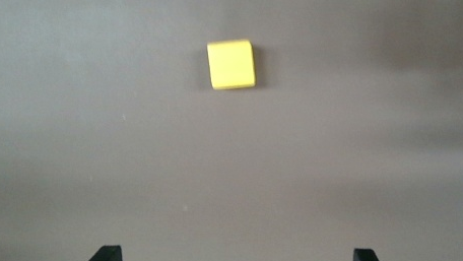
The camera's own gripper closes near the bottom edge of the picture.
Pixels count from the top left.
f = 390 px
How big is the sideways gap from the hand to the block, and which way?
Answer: Left: 1.2 inches
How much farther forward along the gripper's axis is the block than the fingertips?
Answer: Around 11.8 inches
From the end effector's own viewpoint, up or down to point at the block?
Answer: Up
